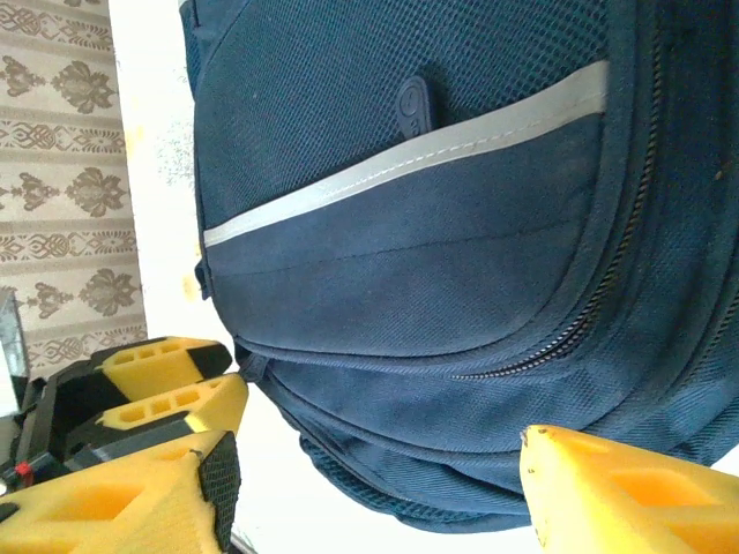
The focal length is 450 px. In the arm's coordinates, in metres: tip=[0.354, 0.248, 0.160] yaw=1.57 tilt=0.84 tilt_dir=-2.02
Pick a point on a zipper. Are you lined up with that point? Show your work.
Zipper: pixel (573, 335)
Spot straight below the gripper: (516, 378)
Gap right in the image ~ 0.014 m
Gap up in the image ~ 0.015 m
Image right, in the arm's axes = (cos(yaw), sin(yaw)) = (cos(1.57), sin(1.57)) = (0.001, 1.000)
Image up, in the arm's axes = (-sin(yaw), cos(yaw)) = (-1.000, 0.001)
Move = gap right * image right + gap up * image up = 0.014 * (0.001, 1.000) + 0.015 * (-1.000, 0.001) = (-0.015, 0.014) m
Target = tip + move = (0.354, 0.248) + (-0.015, 0.014) = (0.339, 0.262) m
Length of the move = sqrt((-0.015)**2 + 0.014**2) = 0.021 m
Lined up (within 0.02 m)? 0.021 >= 0.02, so no
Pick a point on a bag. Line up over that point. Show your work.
Bag: pixel (468, 204)
Spot straight below the gripper: (516, 378)
Gap right in the image ~ -0.013 m
Gap up in the image ~ 0.052 m
Image right, in the arm's axes = (cos(yaw), sin(yaw)) = (cos(1.57), sin(1.57)) = (0.001, 1.000)
Image up, in the arm's axes = (-sin(yaw), cos(yaw)) = (-1.000, 0.001)
Move = gap right * image right + gap up * image up = -0.013 * (0.001, 1.000) + 0.052 * (-1.000, 0.001) = (-0.052, -0.013) m
Target = tip + move = (0.354, 0.248) + (-0.052, -0.013) = (0.302, 0.235) m
Length of the move = sqrt((-0.052)**2 + (-0.013)**2) = 0.054 m
Lined up before moving (within 0.02 m)? 0.054 >= 0.02, so no
